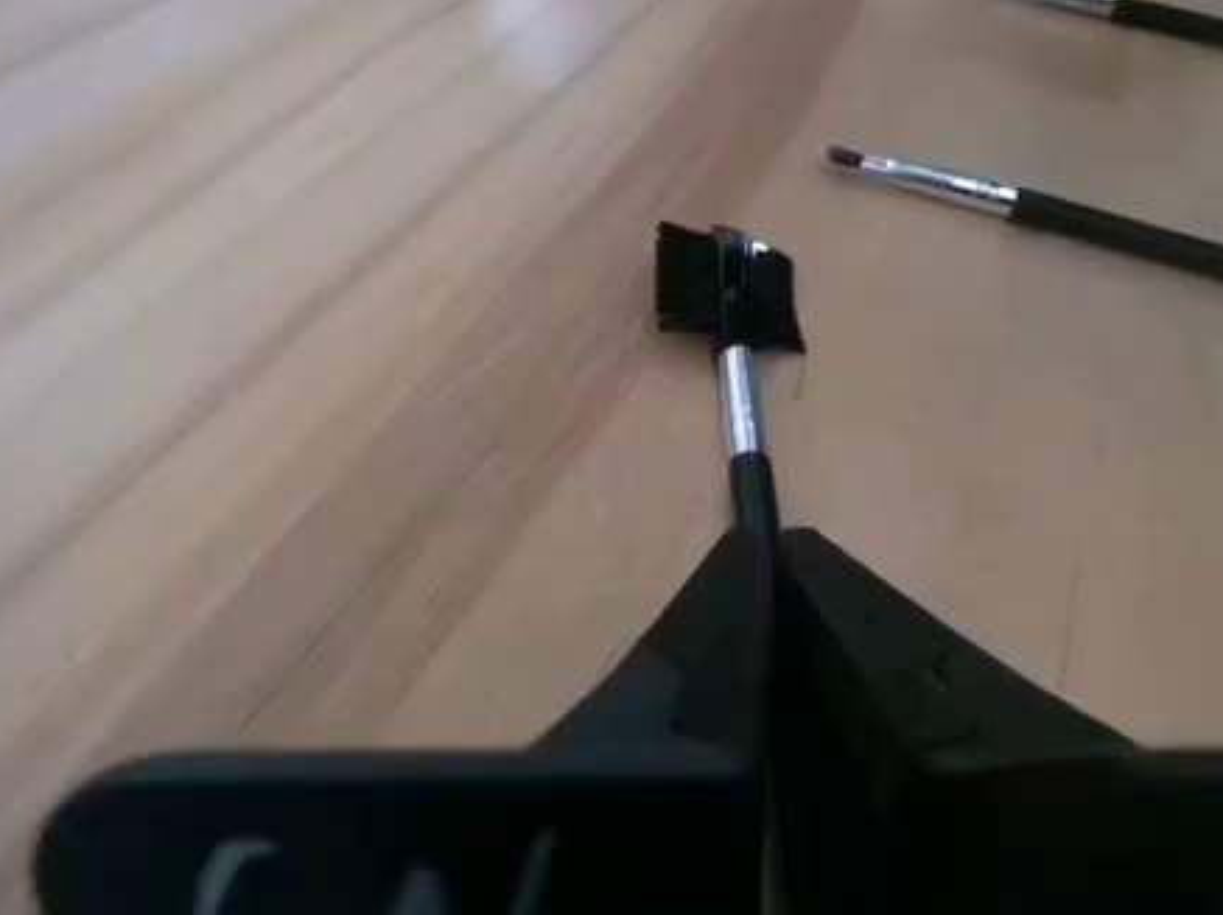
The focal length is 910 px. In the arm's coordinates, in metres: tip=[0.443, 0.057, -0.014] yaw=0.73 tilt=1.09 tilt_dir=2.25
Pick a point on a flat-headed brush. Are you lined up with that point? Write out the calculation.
Flat-headed brush: pixel (731, 353)
Spot straight below the gripper: (777, 577)
Offset right in the picture ≈ -0.007 m
Offset up in the picture ≈ 0.021 m
Picture right, in the arm's axes = (cos(yaw), sin(yaw)) = (cos(0.73), sin(0.73)) = (0.745, 0.667)
Picture up, in the arm's axes = (-sin(yaw), cos(yaw)) = (-0.667, 0.745)
Move = offset right × picture right + offset up × picture up = -0.007 × (0.745, 0.667) + 0.021 × (-0.667, 0.745) = (-0.019, 0.011) m
Target = tip + move = (0.443, 0.057) + (-0.019, 0.011) = (0.424, 0.068) m
Length of the move = √((-0.019)² + 0.011²) = 0.022 m
Lined up (within 0.02 m)? 0.022 ≥ 0.02, so no
